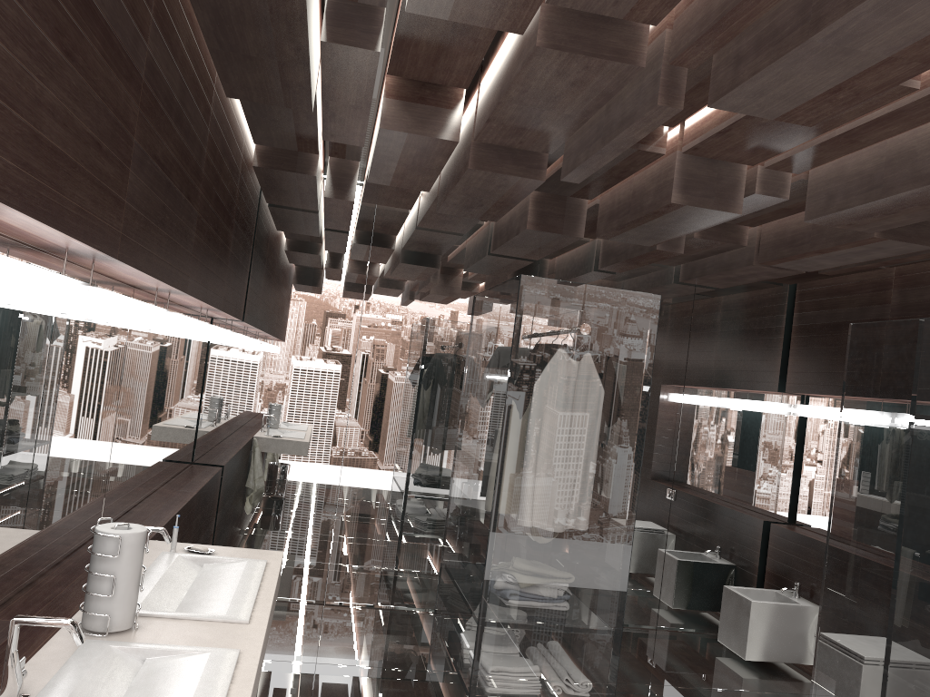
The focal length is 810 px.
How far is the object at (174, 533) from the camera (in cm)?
283.0
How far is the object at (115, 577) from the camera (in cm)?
203.0
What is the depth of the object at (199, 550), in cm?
287.0
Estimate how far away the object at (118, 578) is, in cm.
202.5
